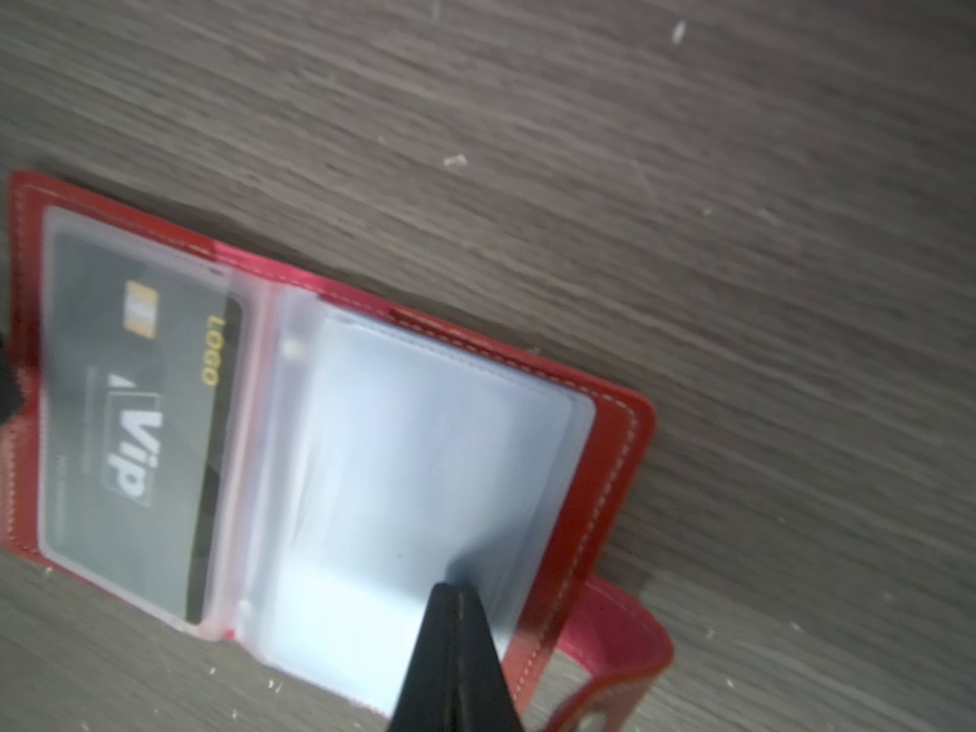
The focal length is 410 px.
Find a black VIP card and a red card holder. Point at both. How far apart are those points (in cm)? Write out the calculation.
Black VIP card: at (143, 318), depth ≈ 9.4 cm
Red card holder: at (371, 435), depth ≈ 9.0 cm
Offset in the image plane ≈ 5.8 cm
Depth offset = 9.4 − 9.0 = 0.4 cm
Straight-line distance = √(offset in the image plane² + depth offset²) = √(5.8² + 0.4²) = 5.8 cm
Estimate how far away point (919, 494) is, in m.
0.08
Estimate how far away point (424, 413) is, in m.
0.09
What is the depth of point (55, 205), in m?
0.09
